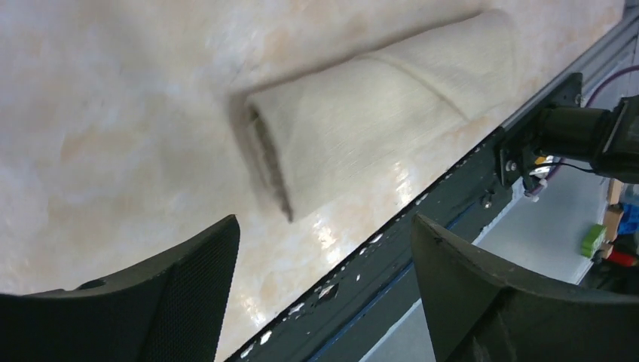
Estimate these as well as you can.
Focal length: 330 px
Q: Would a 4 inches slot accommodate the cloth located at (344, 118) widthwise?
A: yes
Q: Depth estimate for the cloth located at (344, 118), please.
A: ~206 millimeters
